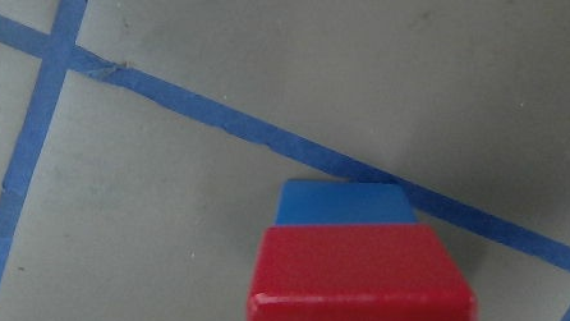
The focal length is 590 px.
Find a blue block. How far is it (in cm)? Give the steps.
Location: (309, 203)
Opposite edges: (280, 202), (408, 202)
Apparent size = 408 - 280 = 128 px
Real size ~ 4.5 cm
Distance from the camera = focal length * real size / apparent size = 590 * 4.5 / 128 = 20.7 cm
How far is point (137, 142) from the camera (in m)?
0.23
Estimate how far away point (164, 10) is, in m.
0.22
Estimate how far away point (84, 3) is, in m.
0.22
